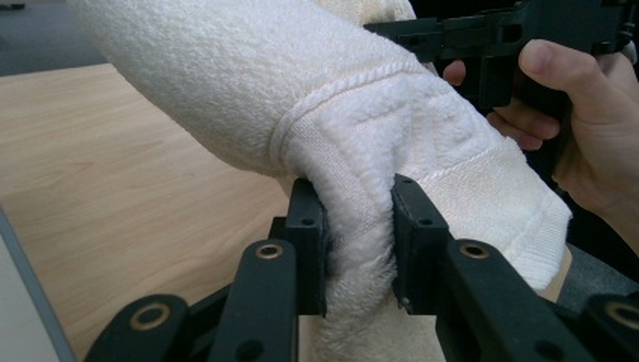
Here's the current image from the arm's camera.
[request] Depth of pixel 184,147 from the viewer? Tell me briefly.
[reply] 372 millimetres or so.
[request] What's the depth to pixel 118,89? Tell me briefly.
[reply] Around 419 millimetres.
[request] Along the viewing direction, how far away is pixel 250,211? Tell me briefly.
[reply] Estimated at 330 millimetres.
